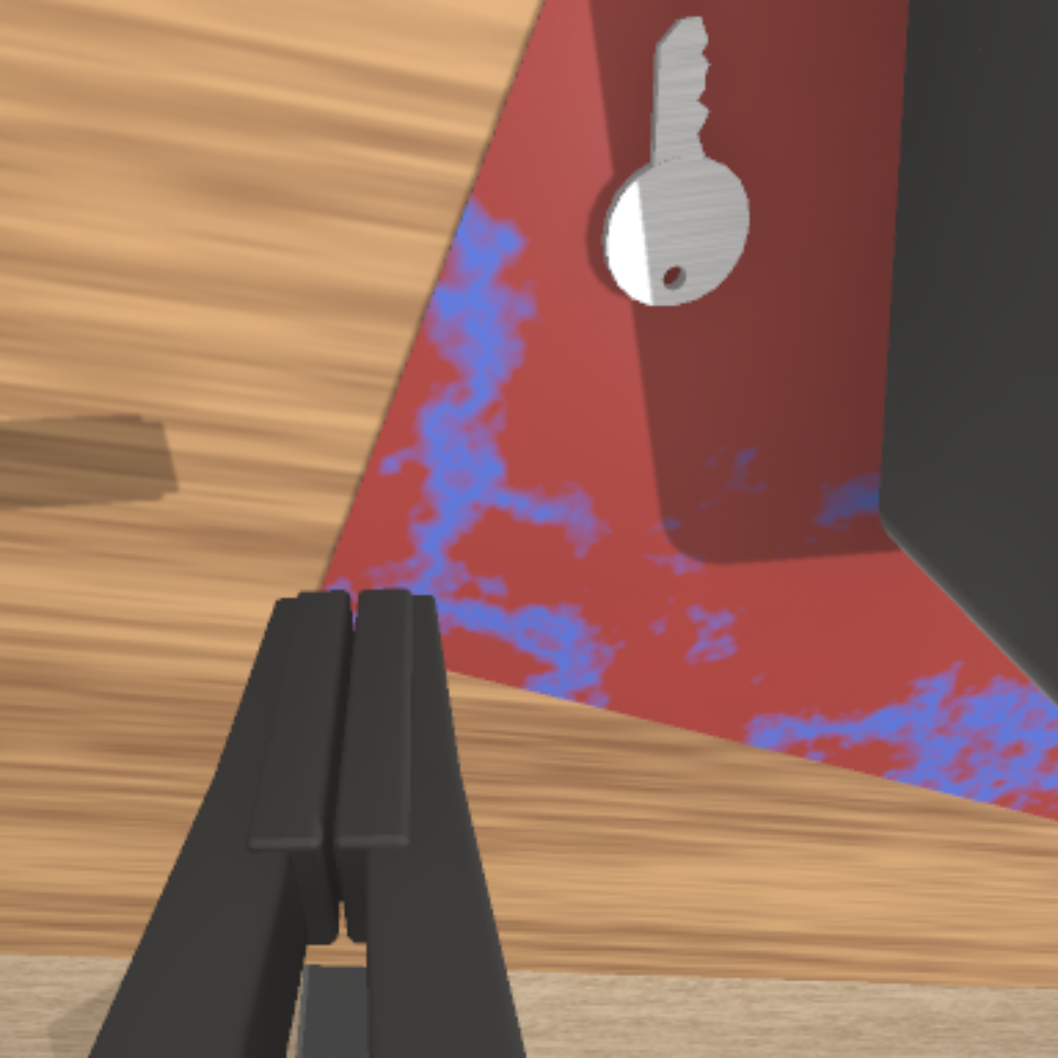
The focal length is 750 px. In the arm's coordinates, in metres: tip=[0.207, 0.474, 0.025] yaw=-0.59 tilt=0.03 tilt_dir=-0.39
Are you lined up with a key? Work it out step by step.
Key: at (676, 191)
Where the gripper would land: (368, 448)
Error right in the image ≈ 0.052 m
Error up in the image ≈ 0.046 m
Image right, in the arm's axes = (cos(yaw), sin(yaw)) = (cos(-0.59), sin(-0.59)) = (0.831, -0.556)
Image up, in the arm's axes = (-sin(yaw), cos(yaw)) = (0.556, 0.831)
Move = error right * image right + error up * image up = 0.052 * (0.831, -0.556) + 0.046 * (0.556, 0.831) = (0.069, 0.009) m
Target = tip + move = (0.207, 0.474) + (0.069, 0.009) = (0.276, 0.483) m
Distance to move = sqrt(0.069^2 + 0.009^2) = 0.070 m
Lined up (within 0.02 m)? 0.070 >= 0.02, so no
